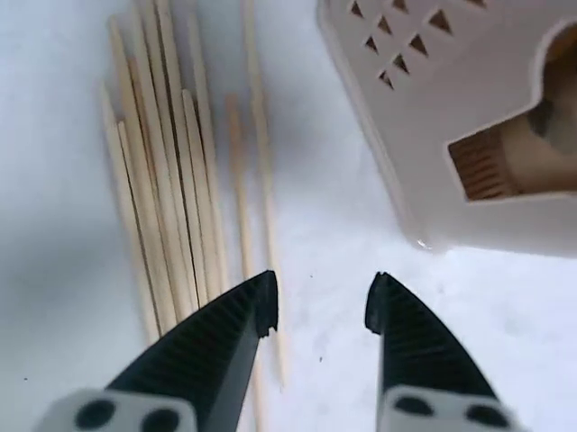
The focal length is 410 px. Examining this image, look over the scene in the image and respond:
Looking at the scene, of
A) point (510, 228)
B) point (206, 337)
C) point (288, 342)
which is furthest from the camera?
point (288, 342)

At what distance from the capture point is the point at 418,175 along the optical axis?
0.595 feet

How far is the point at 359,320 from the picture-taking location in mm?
203

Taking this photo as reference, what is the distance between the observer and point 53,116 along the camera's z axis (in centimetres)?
18.1

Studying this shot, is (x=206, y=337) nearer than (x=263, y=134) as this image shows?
Yes

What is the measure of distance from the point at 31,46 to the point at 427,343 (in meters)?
0.20

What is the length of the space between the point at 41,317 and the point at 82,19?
13.4 cm

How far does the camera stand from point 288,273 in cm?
19.7

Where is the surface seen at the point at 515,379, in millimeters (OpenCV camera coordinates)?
(116, 87, 217)

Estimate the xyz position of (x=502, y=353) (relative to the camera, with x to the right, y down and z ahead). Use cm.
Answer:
(10.9, 7.2, 21.6)

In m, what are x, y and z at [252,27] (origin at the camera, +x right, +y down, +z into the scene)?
(-0.021, -0.091, 0.196)

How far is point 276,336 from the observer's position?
0.20 meters

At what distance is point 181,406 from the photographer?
0.07 meters

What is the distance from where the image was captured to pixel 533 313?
8.60 inches

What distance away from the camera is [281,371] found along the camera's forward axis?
0.647 ft

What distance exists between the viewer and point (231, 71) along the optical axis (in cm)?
19.4

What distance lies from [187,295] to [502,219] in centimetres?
13.6

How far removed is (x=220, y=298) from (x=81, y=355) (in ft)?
0.34

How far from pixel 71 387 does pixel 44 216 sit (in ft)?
0.25

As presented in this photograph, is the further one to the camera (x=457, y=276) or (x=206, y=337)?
(x=457, y=276)

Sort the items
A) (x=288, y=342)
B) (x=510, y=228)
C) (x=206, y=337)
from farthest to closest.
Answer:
(x=288, y=342)
(x=510, y=228)
(x=206, y=337)

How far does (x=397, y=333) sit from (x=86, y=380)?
151 mm

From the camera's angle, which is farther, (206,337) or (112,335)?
(112,335)
